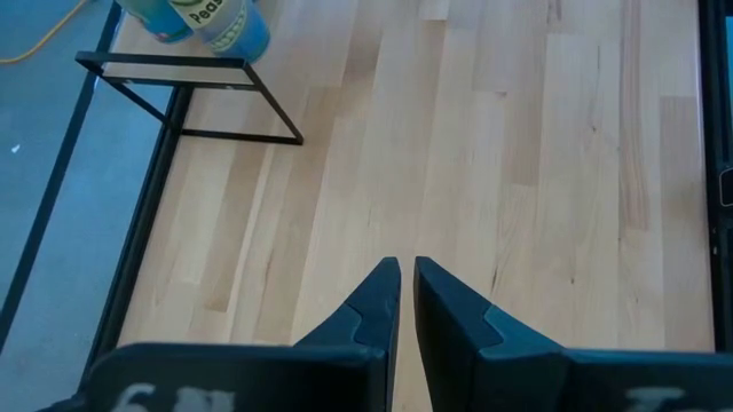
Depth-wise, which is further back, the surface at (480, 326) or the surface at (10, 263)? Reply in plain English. Comparing the surface at (10, 263) and the surface at (480, 326), the more distant object is the surface at (10, 263).
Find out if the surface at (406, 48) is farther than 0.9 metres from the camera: No.
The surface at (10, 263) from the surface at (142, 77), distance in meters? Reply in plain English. The distance from the surface at (10, 263) to the surface at (142, 77) is 1.71 metres.
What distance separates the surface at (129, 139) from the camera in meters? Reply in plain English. The photo places the surface at (129, 139) at a depth of 1.60 metres.
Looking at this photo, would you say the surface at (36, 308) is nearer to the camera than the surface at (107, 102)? Yes.
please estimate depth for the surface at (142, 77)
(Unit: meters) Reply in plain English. Seen from the camera, the surface at (142, 77) lies at a depth of 0.41 metres.
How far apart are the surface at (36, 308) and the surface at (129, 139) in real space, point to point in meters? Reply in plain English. As the crow flies, the surface at (36, 308) to the surface at (129, 139) is 0.77 metres.
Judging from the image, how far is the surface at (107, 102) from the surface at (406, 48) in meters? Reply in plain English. The Euclidean distance from the surface at (107, 102) to the surface at (406, 48) measures 1.71 metres.
